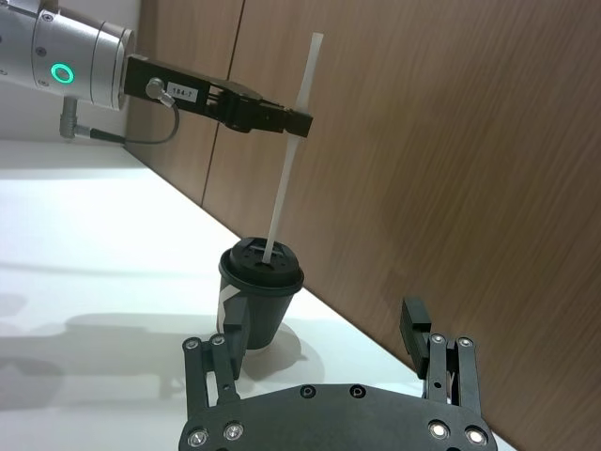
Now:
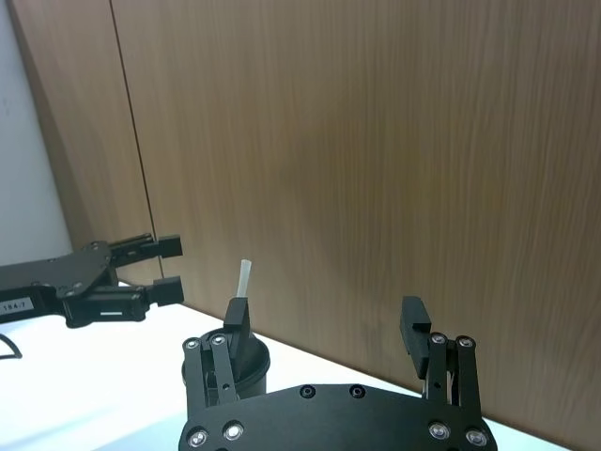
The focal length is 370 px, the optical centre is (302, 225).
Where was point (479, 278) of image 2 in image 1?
[532, 284]
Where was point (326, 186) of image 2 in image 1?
[411, 148]
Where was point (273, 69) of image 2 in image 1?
[405, 17]
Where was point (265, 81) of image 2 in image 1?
[391, 26]
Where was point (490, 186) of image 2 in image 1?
[586, 197]
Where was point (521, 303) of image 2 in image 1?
[566, 321]
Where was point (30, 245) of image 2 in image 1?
[89, 117]
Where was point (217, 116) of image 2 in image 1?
[326, 48]
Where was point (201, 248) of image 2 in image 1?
[256, 172]
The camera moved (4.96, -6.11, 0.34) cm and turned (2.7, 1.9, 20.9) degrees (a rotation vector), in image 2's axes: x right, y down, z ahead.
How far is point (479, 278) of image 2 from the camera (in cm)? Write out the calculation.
In image 1: (532, 284)
Lens distortion: small
Corrected for the turn = (532, 284) rotated by (-2.7, -1.9, -20.9) degrees = (525, 218)
Shift in y = 218 − 278 = -60 px
Pixels from centre = 218 − 225 = -7 px
Depth = (focal length × move down − pixels from centre × move ahead) / shift = (370 × (-6.11) − (-7) × 0.34) / (-60) = (-2260.7 − (-2.38)) / (-60) = -2258.32 / (-60) = 37.6 cm
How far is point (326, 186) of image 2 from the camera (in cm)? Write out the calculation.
In image 1: (411, 148)
Lens distortion: small
Corrected for the turn = (411, 148) rotated by (-2.7, -1.9, -20.9) degrees = (366, 135)
Shift in y = 135 − 186 = -51 px
Pixels from centre = 135 − 225 = -90 px
Depth = (focal length × move down − pixels from centre × move ahead) / shift = (370 × (-6.11) − (-90) × 0.34) / (-51) = (-2260.7 − (-30.6)) / (-51) = -2230.1 / (-51) = 43.7 cm
